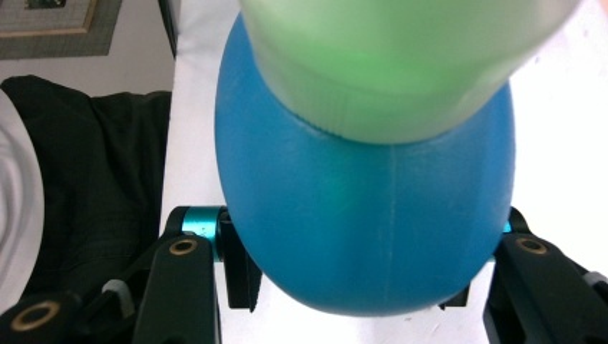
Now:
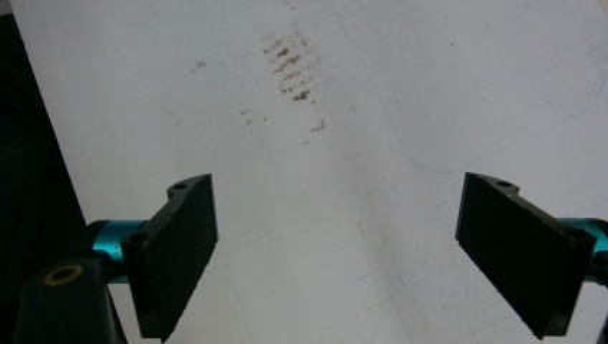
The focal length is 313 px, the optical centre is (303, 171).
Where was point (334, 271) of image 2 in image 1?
out of view
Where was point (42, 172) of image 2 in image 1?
[134, 244]
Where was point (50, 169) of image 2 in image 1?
[142, 243]
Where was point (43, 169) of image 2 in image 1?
[136, 242]
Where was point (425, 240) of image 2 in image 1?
out of view
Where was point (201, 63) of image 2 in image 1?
hidden
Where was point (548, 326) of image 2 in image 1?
on the gripper
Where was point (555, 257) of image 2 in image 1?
on the gripper
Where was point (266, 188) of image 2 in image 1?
out of view
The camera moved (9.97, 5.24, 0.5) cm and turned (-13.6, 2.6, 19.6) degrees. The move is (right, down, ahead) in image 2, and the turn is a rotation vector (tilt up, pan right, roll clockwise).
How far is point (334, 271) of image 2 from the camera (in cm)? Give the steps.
In image 1: out of view, so can't triangulate
Depth ≈ 27.2 cm
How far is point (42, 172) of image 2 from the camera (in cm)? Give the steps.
In image 1: (134, 244)
Lens distortion: small
With the camera's turn undone = (134, 244) rotated by (13.6, -2.6, -19.6) degrees = (145, 224)
Parallax in x = 145 − 42 = 103 px
Pixels from centre = 145 − 303 = -158 px
Depth = (focal length × move right − pixels from centre × move ahead) ÷ parallax = (313 × 9.97 − (-158) × 0.5) ÷ 103 = (3120.61 − (-79)) ÷ 103 = 3199.61 ÷ 103 = 31.1 cm
